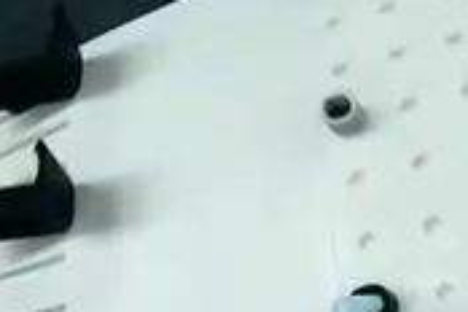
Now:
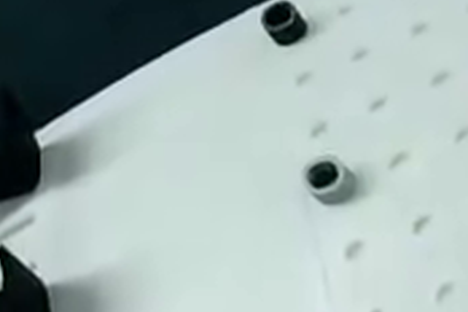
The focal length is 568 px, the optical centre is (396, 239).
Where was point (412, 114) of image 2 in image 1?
[425, 65]
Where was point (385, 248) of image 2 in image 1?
[384, 180]
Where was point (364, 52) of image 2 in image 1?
[390, 6]
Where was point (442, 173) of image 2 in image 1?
[443, 120]
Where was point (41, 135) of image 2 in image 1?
[85, 49]
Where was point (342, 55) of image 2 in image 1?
[370, 6]
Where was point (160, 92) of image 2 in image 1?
[201, 21]
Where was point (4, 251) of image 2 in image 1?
[42, 146]
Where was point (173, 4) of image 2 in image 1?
out of view
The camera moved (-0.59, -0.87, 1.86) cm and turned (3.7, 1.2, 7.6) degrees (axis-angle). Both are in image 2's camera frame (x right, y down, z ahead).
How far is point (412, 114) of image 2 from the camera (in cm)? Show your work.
Same point in image 1: (425, 65)
Lens distortion: too large to triangulate
Depth by eye ≈ 16.2 cm
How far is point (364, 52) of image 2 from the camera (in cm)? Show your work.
Same point in image 1: (390, 6)
Lens distortion: too large to triangulate
Depth by eye ≈ 17.1 cm
